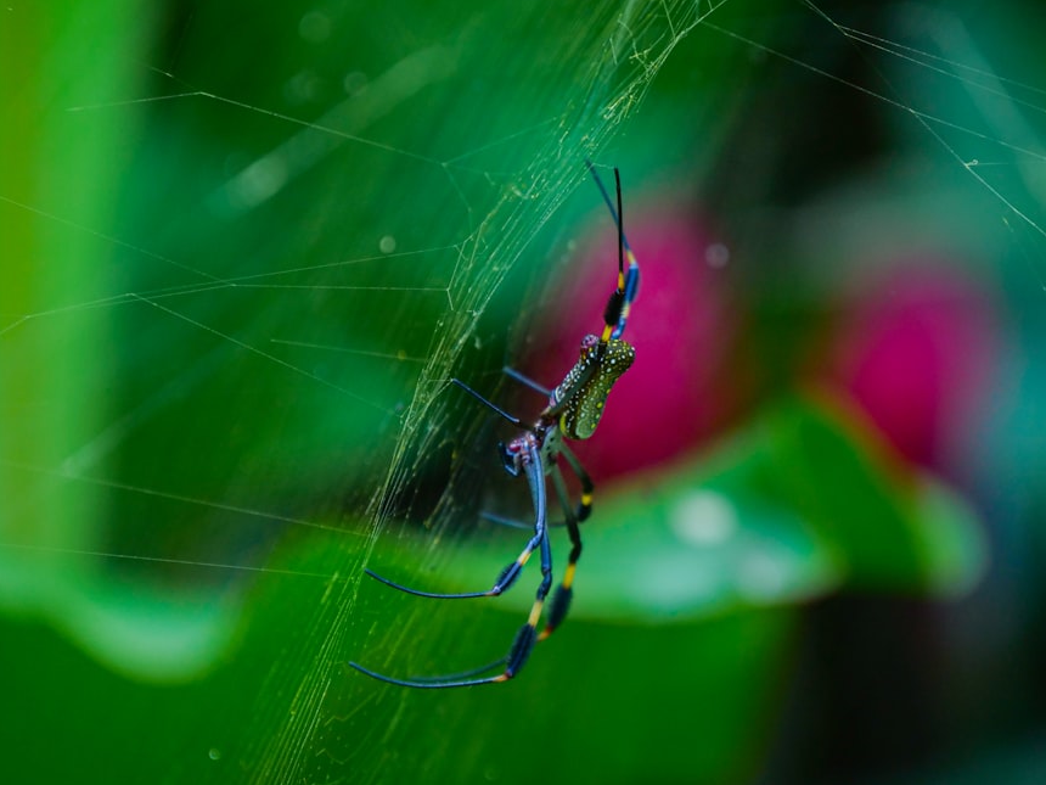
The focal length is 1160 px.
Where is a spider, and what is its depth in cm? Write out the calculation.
Pixel: (544, 460)
Edges: (474, 683), (617, 172)
Size in pixels = √((617 - 474)² + (683 - 172)²) = 531 px
Real size ≈ 9.5 cm
Depth = focal length × real size / size in pixels = 1160 × 9.5 / 531 = 20.8 cm
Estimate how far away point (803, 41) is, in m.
0.260
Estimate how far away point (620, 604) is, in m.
0.256
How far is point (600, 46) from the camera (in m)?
0.194
